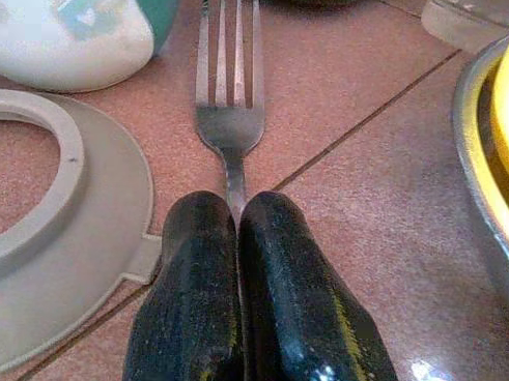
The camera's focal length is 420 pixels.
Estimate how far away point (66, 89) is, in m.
0.141
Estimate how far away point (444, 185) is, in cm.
12.9
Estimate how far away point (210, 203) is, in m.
0.100
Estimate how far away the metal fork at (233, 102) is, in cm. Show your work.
True span ≈ 2.4 cm
Endpoints: (196, 102), (263, 102)
Apparent span = 263 − 196 = 67 px
Depth = focal length × true span / apparent span = 420 × 2.4 / 67 = 15.0 cm
